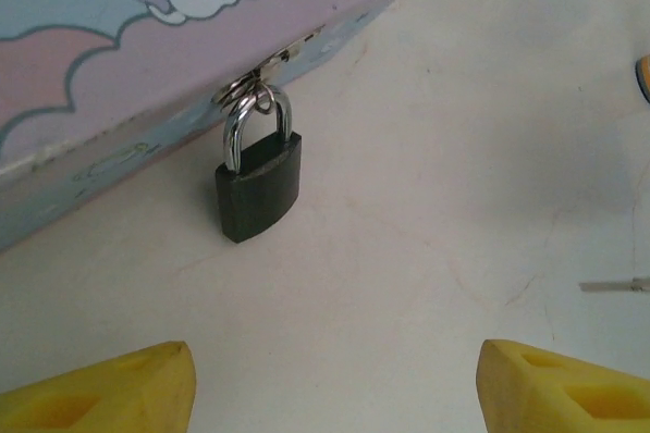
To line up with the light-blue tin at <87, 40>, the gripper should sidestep left.
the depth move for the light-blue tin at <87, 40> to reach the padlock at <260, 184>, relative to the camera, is farther
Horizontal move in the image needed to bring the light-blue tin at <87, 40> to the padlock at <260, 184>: right.
